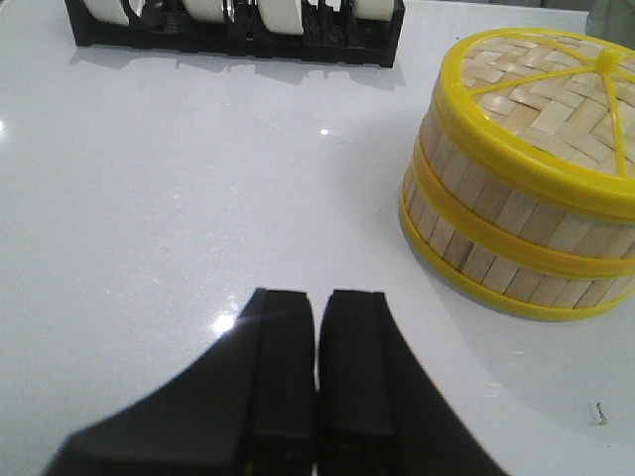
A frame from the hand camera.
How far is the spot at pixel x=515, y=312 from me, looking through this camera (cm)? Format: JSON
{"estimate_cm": 38.6}

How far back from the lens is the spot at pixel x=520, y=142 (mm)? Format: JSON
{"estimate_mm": 313}

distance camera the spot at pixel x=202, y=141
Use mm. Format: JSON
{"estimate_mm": 505}

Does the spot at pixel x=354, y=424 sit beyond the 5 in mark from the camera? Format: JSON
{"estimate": false}

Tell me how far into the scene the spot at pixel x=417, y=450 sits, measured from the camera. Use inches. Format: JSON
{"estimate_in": 2.6}

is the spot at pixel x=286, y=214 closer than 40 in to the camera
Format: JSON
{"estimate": true}

